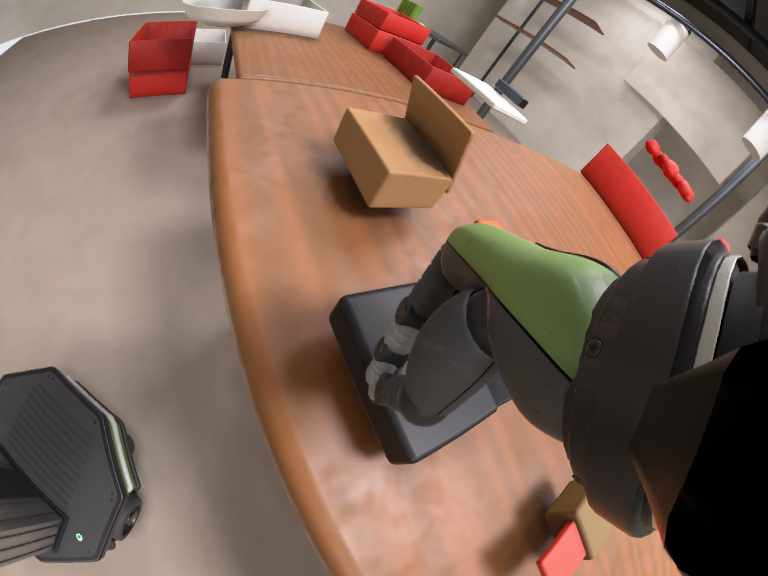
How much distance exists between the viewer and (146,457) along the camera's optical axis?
63.0 cm

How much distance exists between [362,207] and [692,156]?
210.80 inches

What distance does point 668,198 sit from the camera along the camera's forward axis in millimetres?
3045

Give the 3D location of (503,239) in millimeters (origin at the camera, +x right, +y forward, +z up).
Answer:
(41, 99, 17)

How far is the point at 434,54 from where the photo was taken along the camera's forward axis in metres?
1.67

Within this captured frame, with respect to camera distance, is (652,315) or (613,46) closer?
(652,315)

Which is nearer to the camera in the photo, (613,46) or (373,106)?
(373,106)

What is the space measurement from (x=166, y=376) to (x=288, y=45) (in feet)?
5.00

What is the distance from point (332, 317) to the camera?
21.5 cm

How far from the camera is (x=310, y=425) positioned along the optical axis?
0.20 metres

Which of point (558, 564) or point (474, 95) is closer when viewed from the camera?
point (558, 564)

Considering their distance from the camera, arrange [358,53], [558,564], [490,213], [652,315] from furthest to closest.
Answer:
[358,53]
[490,213]
[558,564]
[652,315]

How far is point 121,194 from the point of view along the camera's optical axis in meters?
0.99

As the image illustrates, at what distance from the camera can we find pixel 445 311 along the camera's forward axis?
94 millimetres

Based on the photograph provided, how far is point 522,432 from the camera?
27.2cm

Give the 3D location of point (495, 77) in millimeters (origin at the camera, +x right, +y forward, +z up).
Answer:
(1907, 4150, 3601)

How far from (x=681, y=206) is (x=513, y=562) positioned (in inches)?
207.01

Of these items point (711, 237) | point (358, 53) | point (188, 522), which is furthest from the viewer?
point (711, 237)

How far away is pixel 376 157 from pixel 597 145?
4475 mm

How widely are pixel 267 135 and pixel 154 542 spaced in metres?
1.09

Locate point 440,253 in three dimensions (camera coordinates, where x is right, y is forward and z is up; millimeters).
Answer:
(27, 142, 16)

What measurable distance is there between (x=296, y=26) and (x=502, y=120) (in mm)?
4168

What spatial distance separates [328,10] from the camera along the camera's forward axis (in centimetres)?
349.7
